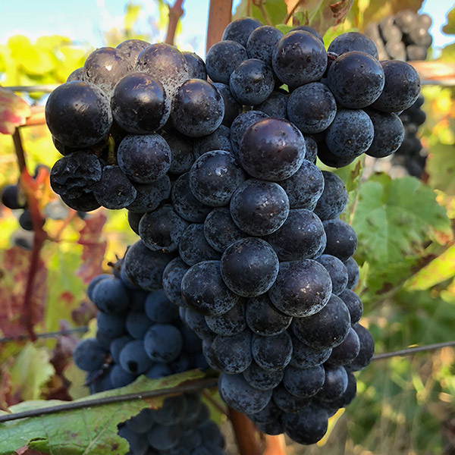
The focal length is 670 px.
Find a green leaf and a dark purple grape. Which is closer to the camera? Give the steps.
Green leaf: pixel (396, 218), depth ≈ 29.0 cm
Dark purple grape: pixel (272, 149), depth ≈ 16.8 cm
Depths: 16.8 < 29.0
Closer to the camera: dark purple grape
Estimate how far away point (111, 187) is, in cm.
17.2
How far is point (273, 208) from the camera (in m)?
0.17
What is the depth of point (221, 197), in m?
0.18
